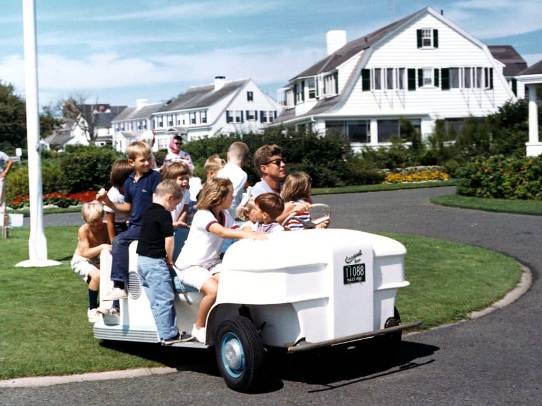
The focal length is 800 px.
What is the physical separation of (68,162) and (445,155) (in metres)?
18.9

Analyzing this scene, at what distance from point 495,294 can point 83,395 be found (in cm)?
560

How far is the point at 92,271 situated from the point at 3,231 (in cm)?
866

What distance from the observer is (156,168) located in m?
8.66

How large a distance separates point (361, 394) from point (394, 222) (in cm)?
1252

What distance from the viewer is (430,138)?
133ft

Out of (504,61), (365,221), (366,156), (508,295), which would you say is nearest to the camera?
(508,295)

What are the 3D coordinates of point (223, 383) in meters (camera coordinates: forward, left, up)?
(6.33, 0.37, -1.42)

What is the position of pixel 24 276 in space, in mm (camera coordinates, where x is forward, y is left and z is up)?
(11232, 3424, -1020)

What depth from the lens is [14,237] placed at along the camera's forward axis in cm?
1600

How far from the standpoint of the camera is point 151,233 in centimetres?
668

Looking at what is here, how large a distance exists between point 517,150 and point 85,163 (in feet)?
56.5

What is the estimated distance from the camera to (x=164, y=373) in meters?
6.74

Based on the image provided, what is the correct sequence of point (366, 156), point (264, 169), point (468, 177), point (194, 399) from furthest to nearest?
point (366, 156) > point (468, 177) > point (264, 169) > point (194, 399)

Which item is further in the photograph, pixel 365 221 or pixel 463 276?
pixel 365 221

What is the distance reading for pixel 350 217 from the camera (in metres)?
19.4

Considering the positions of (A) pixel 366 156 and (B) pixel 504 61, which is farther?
(B) pixel 504 61

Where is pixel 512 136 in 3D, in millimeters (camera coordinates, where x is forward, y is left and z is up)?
(36721, -11085, 3061)

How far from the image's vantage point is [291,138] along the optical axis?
112 ft

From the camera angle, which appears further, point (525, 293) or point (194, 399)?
point (525, 293)

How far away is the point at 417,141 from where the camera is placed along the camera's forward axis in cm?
4110

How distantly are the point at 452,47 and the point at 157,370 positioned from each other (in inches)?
1882

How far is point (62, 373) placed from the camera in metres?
6.61
